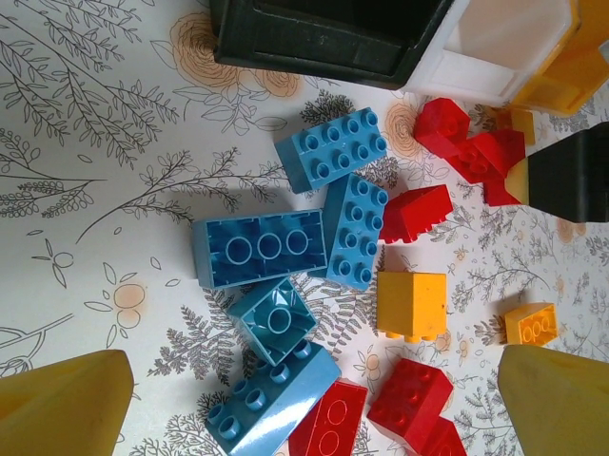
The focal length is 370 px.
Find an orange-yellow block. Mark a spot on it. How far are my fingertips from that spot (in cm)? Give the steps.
Where the fingertips would meet: at (314, 364), depth: about 9.4 cm
Orange-yellow block: at (411, 306), depth: about 22.3 cm
Forward = object depth - fingertip depth = 22.3 - 9.4 = 12.9 cm
Right of the fingertips: about 6.1 cm
Down from the fingertips: about 1.2 cm
Straight-line distance = sqrt(forward^2 + right^2 + down^2) = sqrt(12.9^2 + 6.1^2 + 1.2^2) = 14.3 cm
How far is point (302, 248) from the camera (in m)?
0.192
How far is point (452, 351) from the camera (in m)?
0.288
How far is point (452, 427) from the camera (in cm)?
24.6
